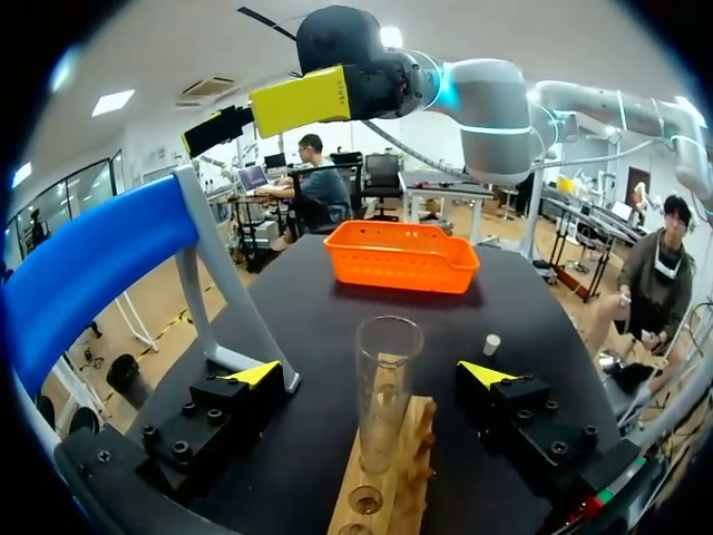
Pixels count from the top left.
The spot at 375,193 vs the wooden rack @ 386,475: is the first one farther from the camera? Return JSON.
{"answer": true}

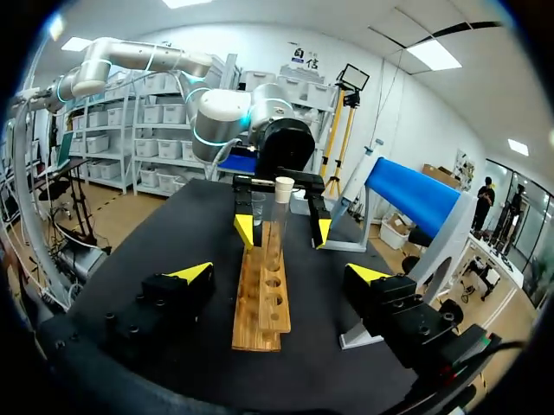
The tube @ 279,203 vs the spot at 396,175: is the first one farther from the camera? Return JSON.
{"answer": false}

